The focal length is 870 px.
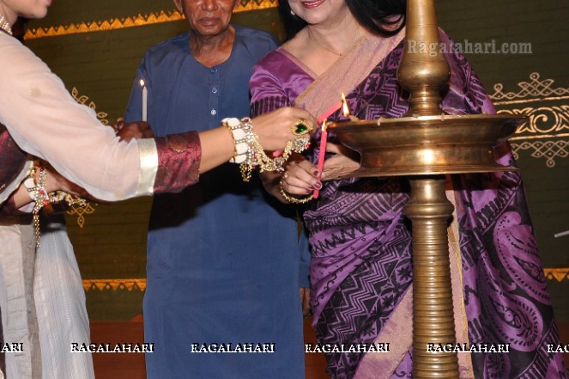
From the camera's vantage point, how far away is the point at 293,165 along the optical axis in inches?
97.4

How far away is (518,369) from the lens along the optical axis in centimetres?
256

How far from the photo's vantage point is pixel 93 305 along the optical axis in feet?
29.0

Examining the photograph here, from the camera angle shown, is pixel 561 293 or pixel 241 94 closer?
pixel 241 94

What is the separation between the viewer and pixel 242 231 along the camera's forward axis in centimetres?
349

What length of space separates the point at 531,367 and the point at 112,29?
6.88 m

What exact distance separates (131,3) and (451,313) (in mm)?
7361

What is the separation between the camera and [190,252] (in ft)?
11.5

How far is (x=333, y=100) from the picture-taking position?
9.08 ft

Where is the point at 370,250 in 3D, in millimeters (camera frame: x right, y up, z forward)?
(264, -188, 2712)

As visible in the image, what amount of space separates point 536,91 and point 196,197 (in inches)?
184

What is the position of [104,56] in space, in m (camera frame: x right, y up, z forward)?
(-1.83, 1.35, 8.67)

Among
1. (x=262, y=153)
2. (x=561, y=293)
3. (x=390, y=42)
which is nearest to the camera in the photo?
(x=262, y=153)

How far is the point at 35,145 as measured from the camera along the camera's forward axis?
2.05 meters

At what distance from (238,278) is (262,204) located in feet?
1.03

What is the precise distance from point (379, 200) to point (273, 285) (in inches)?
37.1

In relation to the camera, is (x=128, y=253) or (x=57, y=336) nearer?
(x=57, y=336)

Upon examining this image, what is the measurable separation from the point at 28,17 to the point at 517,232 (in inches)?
61.0

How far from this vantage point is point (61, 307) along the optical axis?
2916 millimetres

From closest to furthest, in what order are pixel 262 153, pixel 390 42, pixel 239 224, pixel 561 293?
1. pixel 262 153
2. pixel 390 42
3. pixel 239 224
4. pixel 561 293

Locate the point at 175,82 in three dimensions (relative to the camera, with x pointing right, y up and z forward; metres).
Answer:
(-0.46, 0.45, 3.61)

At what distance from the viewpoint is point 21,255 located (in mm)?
2670

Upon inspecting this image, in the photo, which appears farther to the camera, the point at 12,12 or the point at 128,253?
the point at 128,253
